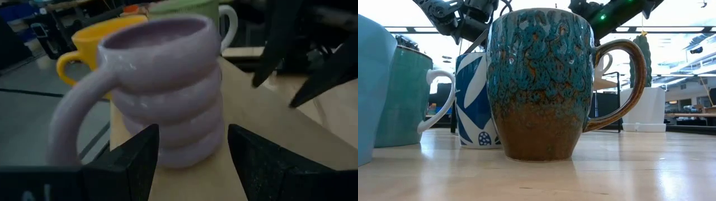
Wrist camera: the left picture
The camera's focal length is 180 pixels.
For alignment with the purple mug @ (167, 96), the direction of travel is left.
